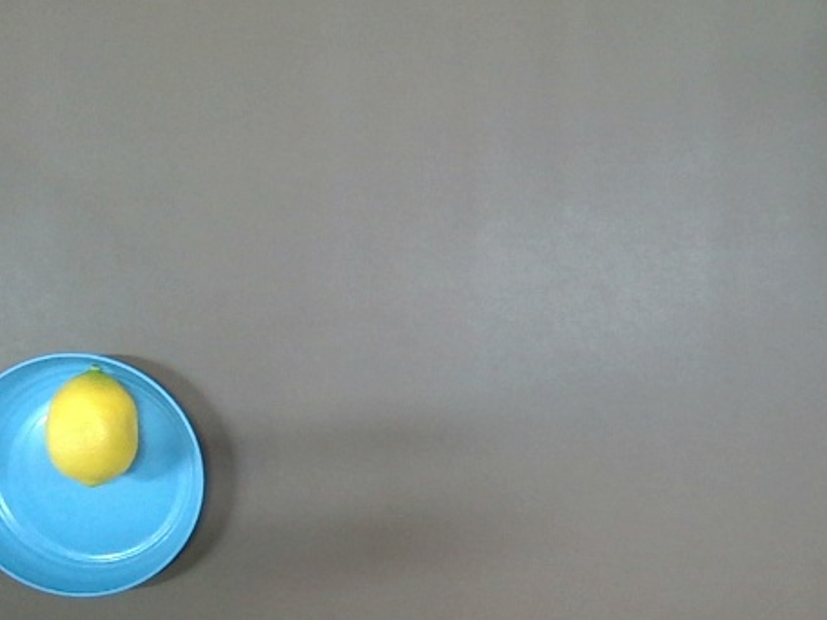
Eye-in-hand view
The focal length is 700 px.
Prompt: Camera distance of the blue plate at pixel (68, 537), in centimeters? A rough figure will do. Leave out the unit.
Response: 58

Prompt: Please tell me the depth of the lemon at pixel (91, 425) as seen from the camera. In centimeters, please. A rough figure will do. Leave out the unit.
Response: 52

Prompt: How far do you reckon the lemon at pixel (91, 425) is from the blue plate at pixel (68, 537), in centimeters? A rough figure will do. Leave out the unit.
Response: 13

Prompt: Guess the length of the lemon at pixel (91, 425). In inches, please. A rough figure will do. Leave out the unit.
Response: 4

